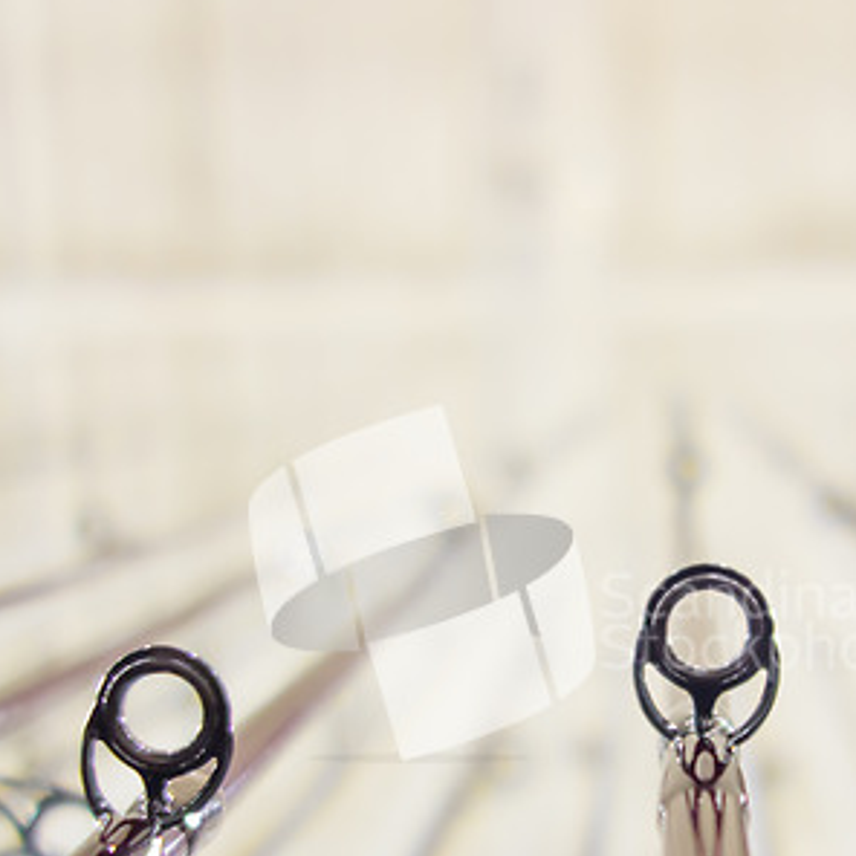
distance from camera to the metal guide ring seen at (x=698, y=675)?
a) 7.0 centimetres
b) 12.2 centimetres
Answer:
b) 12.2 centimetres
